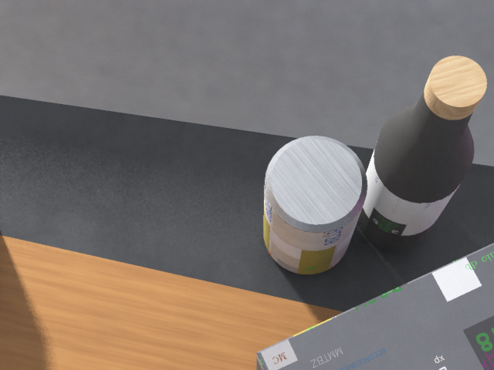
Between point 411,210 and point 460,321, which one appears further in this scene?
point 411,210

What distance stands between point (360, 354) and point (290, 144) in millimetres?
182

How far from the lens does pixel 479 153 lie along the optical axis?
49.12 inches

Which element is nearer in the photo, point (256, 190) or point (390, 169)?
point (390, 169)

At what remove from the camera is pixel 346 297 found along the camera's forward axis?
26.06 inches

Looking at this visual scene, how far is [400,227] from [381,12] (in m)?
0.387

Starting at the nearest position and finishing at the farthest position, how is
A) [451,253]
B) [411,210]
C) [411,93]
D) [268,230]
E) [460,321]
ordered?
1. [460,321]
2. [411,210]
3. [268,230]
4. [451,253]
5. [411,93]

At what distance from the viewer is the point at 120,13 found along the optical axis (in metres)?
1.031

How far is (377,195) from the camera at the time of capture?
59.3 centimetres

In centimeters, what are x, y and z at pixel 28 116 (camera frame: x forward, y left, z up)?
(71.3, 17.6, 5.5)

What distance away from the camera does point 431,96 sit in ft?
1.535

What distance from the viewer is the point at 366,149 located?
0.701m

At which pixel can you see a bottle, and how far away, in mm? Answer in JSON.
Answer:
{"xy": [422, 156], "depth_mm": 520}

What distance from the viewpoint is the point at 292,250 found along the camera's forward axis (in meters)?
0.609

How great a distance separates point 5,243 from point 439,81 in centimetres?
37.1

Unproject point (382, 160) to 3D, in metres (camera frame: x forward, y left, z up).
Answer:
(0.549, -0.084, 0.015)

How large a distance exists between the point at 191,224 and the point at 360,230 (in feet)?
0.425

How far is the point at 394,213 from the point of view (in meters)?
0.595
